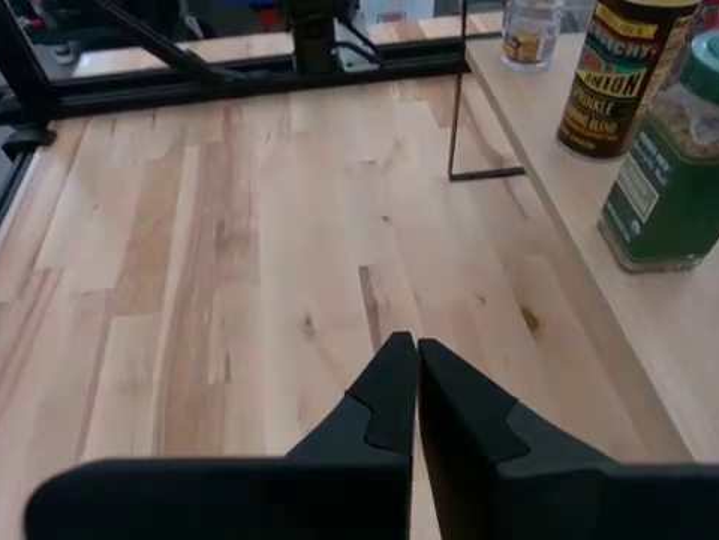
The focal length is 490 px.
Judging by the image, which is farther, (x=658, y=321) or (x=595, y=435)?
(x=595, y=435)

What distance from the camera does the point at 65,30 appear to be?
2.174 metres

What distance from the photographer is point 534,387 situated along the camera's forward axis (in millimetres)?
369

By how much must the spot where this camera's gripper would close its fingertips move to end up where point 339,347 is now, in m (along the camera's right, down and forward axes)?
(-0.030, 0.044, 0.293)

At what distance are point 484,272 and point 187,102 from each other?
46.6 centimetres

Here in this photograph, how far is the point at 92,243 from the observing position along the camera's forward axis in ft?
1.621

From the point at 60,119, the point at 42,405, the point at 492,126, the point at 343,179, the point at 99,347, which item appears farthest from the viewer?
the point at 60,119

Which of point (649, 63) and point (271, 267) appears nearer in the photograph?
point (649, 63)

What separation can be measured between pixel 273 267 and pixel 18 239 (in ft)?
0.900

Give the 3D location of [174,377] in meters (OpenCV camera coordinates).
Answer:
(-0.148, 0.086, 0.391)

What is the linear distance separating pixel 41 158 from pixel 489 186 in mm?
533

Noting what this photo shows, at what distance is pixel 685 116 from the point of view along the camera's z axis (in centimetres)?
19.6

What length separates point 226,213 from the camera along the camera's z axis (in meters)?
0.515

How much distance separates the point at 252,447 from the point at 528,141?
0.952 feet

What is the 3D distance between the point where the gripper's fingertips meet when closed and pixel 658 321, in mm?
180

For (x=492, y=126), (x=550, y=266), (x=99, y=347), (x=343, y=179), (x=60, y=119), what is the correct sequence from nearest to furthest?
(x=99, y=347), (x=550, y=266), (x=343, y=179), (x=492, y=126), (x=60, y=119)

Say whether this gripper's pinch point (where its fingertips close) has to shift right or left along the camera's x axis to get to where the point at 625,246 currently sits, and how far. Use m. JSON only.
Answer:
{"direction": "right", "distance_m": 0.124}

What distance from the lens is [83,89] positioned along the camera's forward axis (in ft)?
2.187

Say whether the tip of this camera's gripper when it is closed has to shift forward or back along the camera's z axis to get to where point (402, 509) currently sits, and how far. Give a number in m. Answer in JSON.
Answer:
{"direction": "back", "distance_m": 0.074}

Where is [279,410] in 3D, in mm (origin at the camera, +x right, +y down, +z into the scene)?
(-60, 106, 368)

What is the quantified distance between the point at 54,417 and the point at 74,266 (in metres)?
0.161

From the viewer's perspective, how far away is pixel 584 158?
31.4 centimetres

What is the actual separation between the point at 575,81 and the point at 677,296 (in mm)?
145

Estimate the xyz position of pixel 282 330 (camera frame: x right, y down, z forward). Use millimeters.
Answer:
(-65, 52, 415)

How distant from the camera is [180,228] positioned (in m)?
0.503

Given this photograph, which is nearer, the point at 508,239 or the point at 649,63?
the point at 649,63

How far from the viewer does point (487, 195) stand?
20.26 inches
